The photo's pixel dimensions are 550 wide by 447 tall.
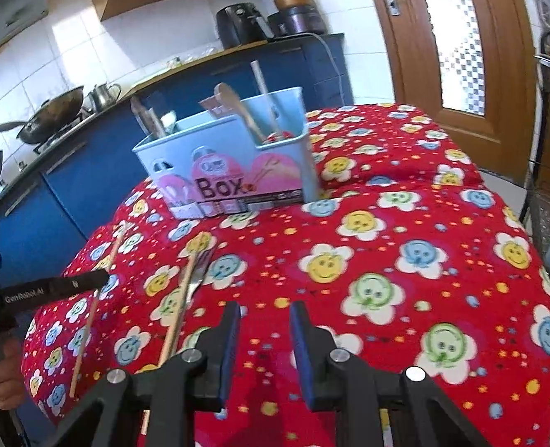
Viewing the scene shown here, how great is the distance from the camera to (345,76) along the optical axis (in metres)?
1.346

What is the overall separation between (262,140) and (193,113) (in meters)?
0.690

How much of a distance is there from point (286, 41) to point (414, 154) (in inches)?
41.12

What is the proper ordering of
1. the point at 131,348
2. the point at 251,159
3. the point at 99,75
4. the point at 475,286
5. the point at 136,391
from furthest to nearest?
the point at 99,75 → the point at 251,159 → the point at 131,348 → the point at 475,286 → the point at 136,391

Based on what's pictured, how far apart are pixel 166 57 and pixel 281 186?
1.320m

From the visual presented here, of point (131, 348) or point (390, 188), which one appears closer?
point (131, 348)

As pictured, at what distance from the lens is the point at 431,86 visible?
105.2 cm

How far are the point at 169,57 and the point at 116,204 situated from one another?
913 millimetres

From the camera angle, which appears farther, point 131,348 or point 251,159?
point 251,159

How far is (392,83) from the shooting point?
3.952ft

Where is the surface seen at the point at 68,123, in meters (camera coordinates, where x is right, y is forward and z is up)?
(-0.787, 0.683, 0.412)

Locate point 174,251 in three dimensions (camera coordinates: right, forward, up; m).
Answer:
(-0.107, 0.257, -0.029)

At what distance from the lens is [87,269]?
290 millimetres

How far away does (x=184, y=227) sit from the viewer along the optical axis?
0.930 feet

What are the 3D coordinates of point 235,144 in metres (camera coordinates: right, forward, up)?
(-0.036, 0.225, 0.073)

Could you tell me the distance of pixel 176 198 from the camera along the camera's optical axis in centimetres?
28.3

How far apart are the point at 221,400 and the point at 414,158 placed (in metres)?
0.306

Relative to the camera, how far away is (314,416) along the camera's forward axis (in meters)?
0.103

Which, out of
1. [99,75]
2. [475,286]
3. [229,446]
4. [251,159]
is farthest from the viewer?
[99,75]

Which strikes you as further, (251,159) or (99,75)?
(99,75)

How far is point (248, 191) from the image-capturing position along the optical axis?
0.851ft

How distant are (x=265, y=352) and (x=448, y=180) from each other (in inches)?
10.41

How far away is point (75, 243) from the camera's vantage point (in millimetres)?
637
